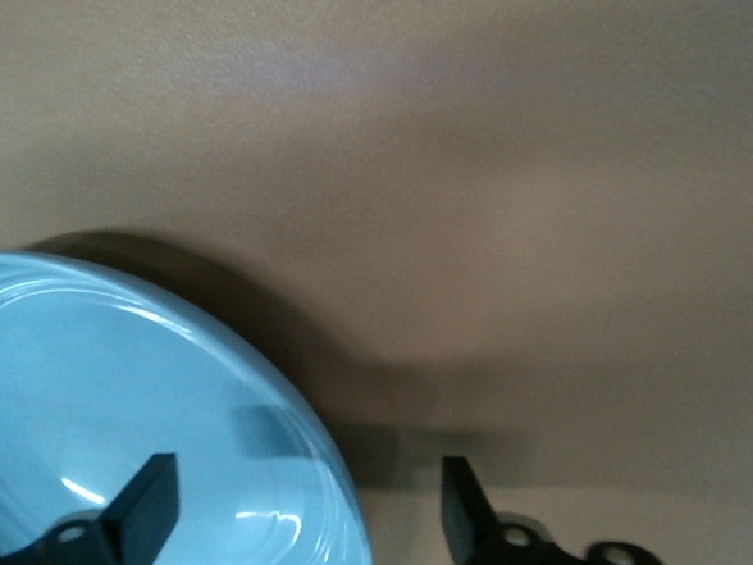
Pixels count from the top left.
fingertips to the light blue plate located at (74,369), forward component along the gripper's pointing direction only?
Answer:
1.9 centimetres.
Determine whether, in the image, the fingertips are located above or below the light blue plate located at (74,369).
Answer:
Below.
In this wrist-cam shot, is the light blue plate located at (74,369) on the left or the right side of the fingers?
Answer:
Left.
